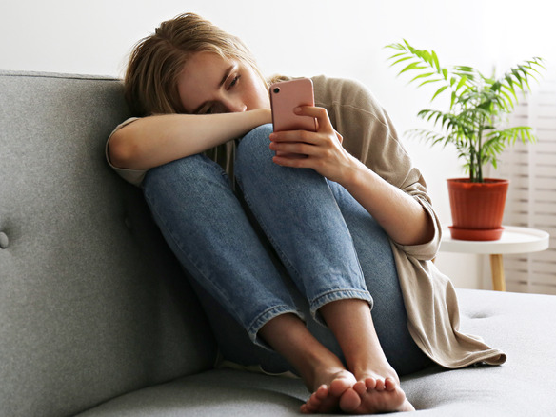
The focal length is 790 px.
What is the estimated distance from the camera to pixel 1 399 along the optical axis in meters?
1.01

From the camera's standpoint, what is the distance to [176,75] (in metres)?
1.30

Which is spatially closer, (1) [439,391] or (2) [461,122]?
(1) [439,391]

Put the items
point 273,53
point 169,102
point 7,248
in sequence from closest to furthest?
point 7,248 → point 169,102 → point 273,53

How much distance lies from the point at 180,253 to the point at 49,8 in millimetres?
596

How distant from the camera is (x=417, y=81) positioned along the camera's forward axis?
2708mm

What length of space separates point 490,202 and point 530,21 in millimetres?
909

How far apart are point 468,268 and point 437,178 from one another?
457mm

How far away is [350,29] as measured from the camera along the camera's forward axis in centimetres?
237

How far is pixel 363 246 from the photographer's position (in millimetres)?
1196

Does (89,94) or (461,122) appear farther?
(461,122)

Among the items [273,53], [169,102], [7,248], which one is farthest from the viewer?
[273,53]

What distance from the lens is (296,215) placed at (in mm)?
1090

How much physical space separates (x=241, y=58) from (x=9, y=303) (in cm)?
56

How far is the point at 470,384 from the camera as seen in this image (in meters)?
1.12

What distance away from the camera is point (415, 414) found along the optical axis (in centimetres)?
98

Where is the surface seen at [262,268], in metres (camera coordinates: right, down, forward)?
(-0.02, 0.08, 1.10)

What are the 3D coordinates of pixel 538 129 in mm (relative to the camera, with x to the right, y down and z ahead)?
(964, -294, 2914)

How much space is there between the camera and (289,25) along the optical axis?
2.12 metres

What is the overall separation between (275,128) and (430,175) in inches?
68.3

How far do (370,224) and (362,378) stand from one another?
0.29 metres

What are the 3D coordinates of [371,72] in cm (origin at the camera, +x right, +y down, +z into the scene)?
(29, -42, 246)

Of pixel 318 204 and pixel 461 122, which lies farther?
pixel 461 122
